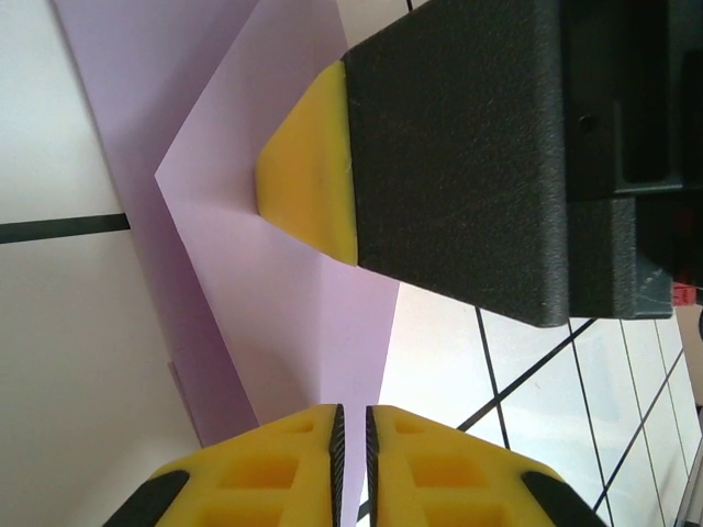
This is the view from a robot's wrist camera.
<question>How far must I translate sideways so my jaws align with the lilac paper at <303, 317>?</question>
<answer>left by 1.6 centimeters</answer>
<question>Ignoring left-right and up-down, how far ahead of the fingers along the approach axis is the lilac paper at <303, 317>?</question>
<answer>4.4 centimeters</answer>
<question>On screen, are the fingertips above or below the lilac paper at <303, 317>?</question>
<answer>below</answer>
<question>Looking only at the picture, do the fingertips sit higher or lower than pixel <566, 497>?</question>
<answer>higher</answer>
